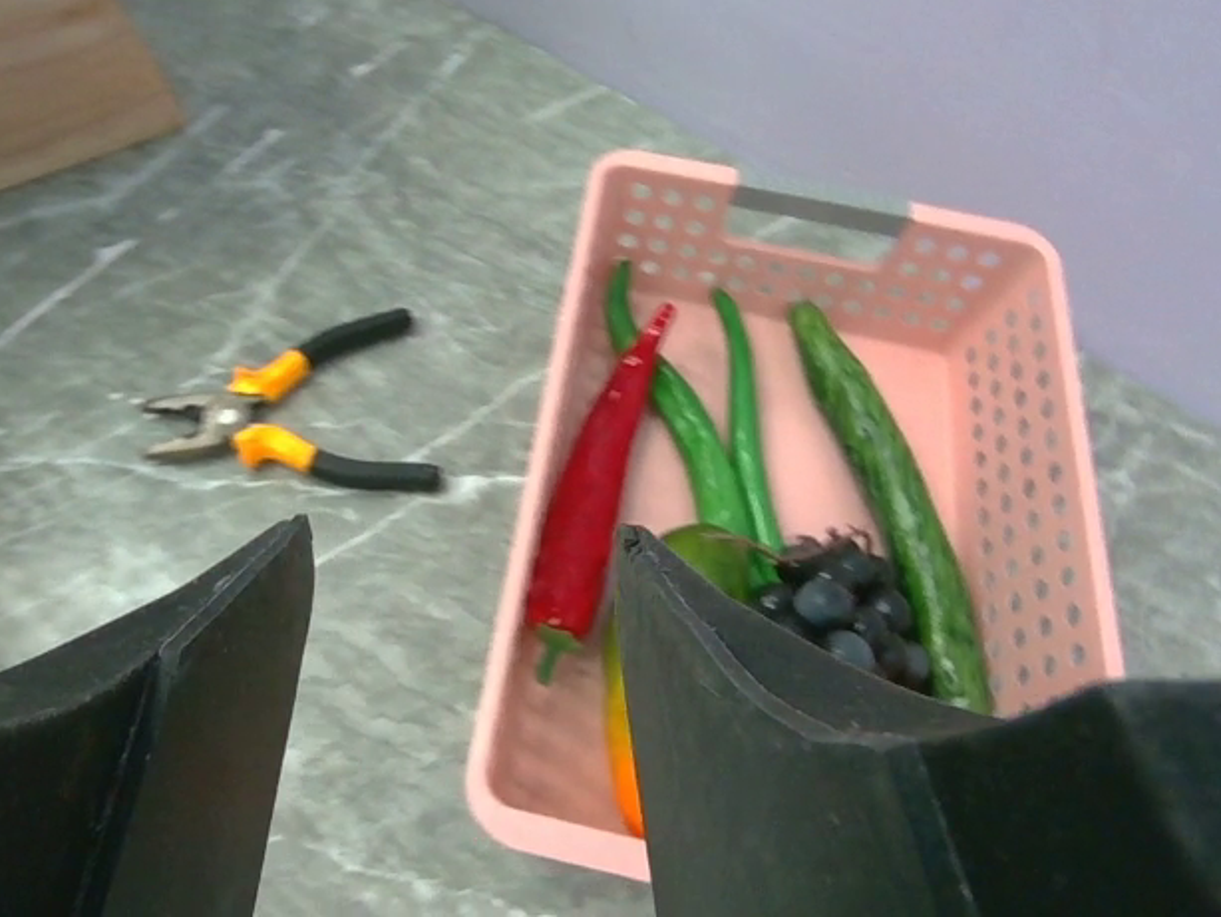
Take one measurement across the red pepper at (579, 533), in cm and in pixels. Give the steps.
Actual size ≈ 15.1 cm
Opposite edges: (542, 680), (625, 353)
Size in pixels = √((625 - 542)² + (680 - 353)²) = 337 px
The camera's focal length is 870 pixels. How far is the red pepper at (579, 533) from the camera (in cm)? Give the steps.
Distance = focal length · actual size / size in pixels = 870 · 15.1 / 337 = 39.0 cm
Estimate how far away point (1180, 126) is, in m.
0.362
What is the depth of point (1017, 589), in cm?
34.7
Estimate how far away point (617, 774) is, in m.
0.332
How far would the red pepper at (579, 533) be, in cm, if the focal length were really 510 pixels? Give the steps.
Distance = focal length · actual size / size in pixels = 510 · 15.1 / 337 = 22.9 cm
